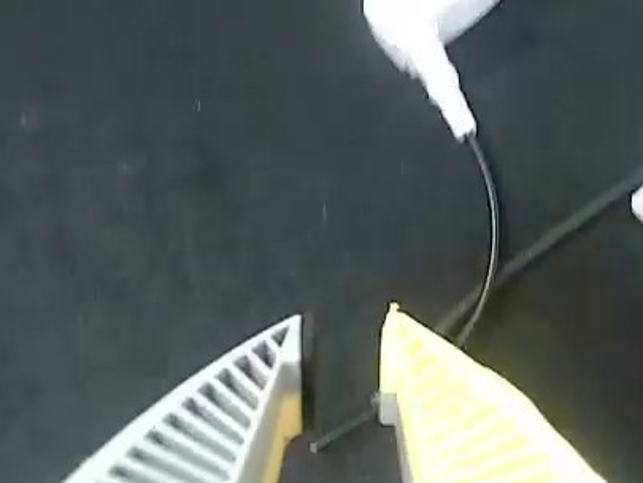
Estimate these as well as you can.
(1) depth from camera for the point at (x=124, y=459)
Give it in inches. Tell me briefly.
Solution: In camera coordinates, the point at (x=124, y=459) has a depth of 3.6 in.
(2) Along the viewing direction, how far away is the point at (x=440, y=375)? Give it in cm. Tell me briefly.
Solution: Along the camera's viewing axis, the point at (x=440, y=375) is 11.1 cm out.
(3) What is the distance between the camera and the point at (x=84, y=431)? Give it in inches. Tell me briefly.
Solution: In camera coordinates, the point at (x=84, y=431) has a depth of 8.9 in.
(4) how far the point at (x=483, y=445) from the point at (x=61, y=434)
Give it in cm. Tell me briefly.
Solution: The distance from the point at (x=483, y=445) to the point at (x=61, y=434) is 16.9 cm.
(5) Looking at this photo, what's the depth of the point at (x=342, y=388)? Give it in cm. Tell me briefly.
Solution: The z-distance from the camera to the point at (x=342, y=388) is 22.5 cm.
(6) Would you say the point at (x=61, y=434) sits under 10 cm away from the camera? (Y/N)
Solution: N
